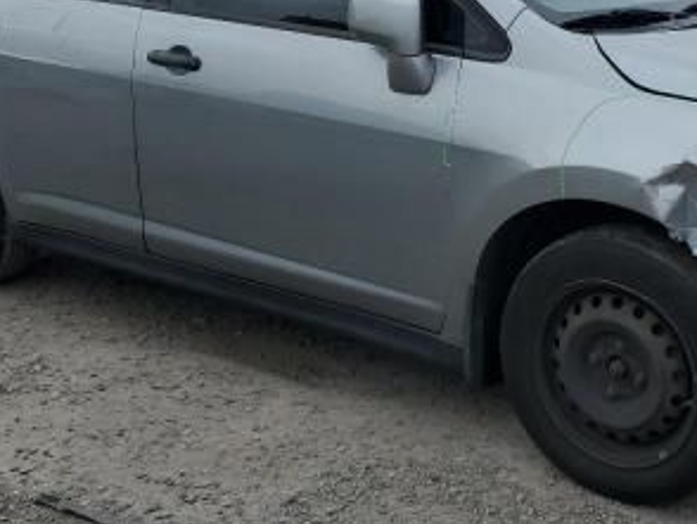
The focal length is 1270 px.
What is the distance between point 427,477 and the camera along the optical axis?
11.9 ft

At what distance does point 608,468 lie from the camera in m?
3.33

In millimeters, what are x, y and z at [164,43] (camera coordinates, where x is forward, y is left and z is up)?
(4142, 592, 707)

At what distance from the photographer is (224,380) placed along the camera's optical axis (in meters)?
4.34

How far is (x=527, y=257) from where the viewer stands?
3509 mm

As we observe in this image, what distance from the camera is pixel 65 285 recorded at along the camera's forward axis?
211 inches

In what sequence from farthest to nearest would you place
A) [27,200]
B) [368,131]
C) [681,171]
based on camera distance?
[27,200] → [368,131] → [681,171]

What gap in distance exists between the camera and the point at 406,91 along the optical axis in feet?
11.4

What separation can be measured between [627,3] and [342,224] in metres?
1.06

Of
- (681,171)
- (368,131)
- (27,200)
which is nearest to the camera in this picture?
(681,171)

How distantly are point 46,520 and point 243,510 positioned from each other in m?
0.52

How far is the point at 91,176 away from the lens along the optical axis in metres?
4.52

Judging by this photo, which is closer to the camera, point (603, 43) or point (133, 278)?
point (603, 43)

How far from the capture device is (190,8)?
13.5 ft

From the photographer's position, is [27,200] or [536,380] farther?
[27,200]

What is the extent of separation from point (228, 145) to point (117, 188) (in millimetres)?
626

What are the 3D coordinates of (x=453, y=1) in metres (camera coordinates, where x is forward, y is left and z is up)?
(3.45, -0.29, 0.72)

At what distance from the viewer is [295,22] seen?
12.6 ft

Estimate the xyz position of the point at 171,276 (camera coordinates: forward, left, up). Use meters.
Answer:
(4.40, 0.59, -0.04)

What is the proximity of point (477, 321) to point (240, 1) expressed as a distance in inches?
50.7

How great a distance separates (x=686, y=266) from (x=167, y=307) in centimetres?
255

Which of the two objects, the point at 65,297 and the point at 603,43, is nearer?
the point at 603,43

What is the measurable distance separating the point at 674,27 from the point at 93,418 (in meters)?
2.16
